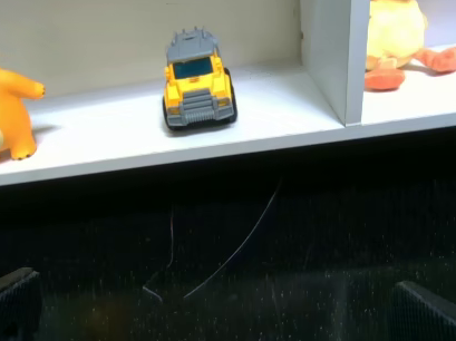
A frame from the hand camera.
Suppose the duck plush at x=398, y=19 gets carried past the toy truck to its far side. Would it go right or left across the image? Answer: Left.
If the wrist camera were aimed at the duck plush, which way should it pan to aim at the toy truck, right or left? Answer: Left.
